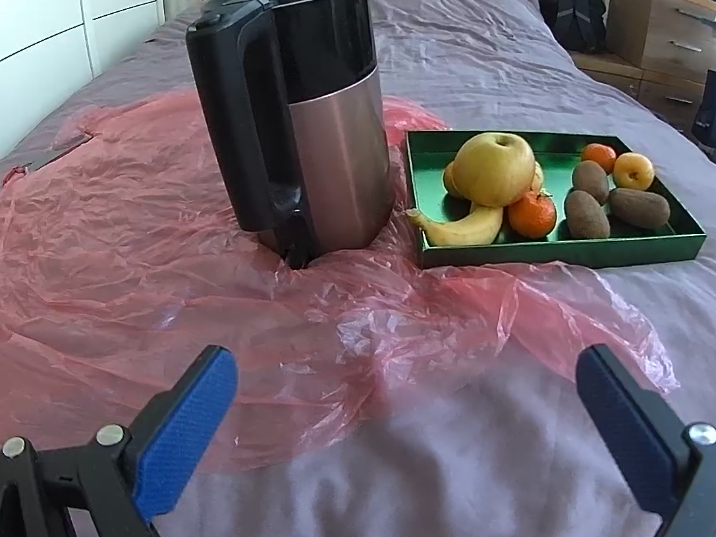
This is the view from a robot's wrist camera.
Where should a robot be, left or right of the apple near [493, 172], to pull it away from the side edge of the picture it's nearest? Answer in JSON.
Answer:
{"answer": "left"}
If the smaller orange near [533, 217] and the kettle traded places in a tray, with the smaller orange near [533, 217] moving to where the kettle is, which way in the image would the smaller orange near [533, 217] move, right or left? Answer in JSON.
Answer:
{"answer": "left"}
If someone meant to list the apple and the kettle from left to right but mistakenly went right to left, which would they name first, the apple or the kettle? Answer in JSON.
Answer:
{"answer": "the apple"}
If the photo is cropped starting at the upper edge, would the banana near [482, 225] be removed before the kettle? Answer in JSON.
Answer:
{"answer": "no"}
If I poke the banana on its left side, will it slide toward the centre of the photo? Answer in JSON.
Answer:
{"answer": "no"}
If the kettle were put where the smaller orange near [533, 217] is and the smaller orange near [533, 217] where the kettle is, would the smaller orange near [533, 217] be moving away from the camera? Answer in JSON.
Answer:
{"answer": "no"}
